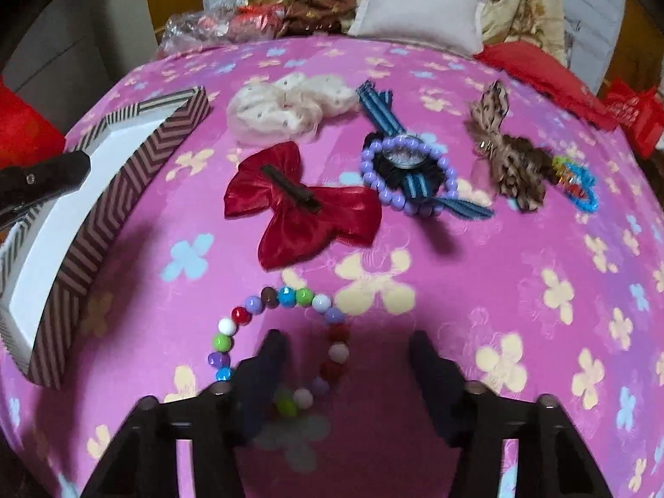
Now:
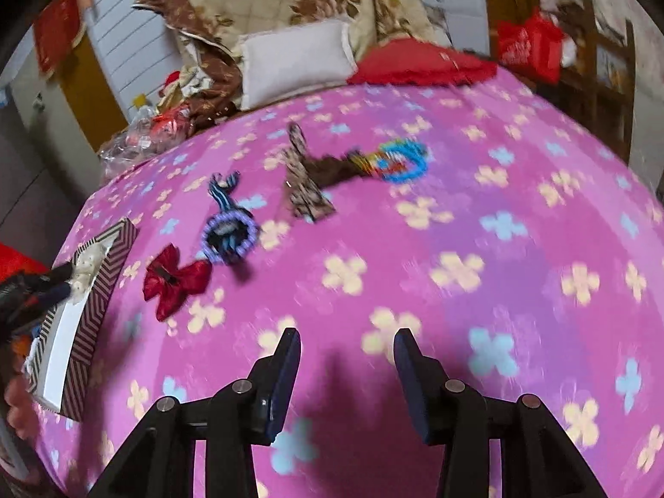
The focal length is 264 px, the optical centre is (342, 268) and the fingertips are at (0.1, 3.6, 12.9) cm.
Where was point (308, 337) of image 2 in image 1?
[533, 366]
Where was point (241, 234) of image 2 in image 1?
[432, 179]
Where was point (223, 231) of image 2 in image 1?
[404, 163]
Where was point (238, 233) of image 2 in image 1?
[428, 176]
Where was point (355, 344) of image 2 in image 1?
[567, 383]
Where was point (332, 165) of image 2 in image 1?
[537, 155]
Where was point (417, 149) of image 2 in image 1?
[590, 181]
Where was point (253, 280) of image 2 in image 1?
[458, 258]
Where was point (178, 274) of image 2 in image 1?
[321, 196]
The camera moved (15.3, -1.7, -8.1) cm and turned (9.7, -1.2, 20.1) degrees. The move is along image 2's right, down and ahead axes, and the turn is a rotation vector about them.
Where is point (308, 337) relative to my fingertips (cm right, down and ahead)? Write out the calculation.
In image 1: (533, 366)
Lens distortion: too large to triangulate
Estimated depth ≈ 18.6 cm
Right of the camera = (x - centre x) * depth / focal length = (308 - 342) * 18.6 / 264 = -2.4 cm
Down from the camera = (y - centre y) * depth / focal length = (337 - 268) * 18.6 / 264 = 4.9 cm
From the fingertips = (right, down, depth) - fingertips = (-2.4, 4.9, 18.6) - (0.1, 3.6, 12.9) = (-2.5, 1.3, 5.7) cm
Between the fingers? no
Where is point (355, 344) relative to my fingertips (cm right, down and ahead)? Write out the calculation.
In image 1: (567, 383)
Lens distortion: too large to triangulate
Estimated depth ≈ 17.6 cm
Right of the camera = (x - centre x) * depth / focal length = (355 - 342) * 17.6 / 264 = 0.9 cm
Down from the camera = (y - centre y) * depth / focal length = (344 - 268) * 17.6 / 264 = 5.1 cm
From the fingertips = (right, down, depth) - fingertips = (0.9, 5.1, 17.6) - (0.1, 3.6, 12.9) = (0.8, 1.5, 4.7) cm
Between the fingers? no
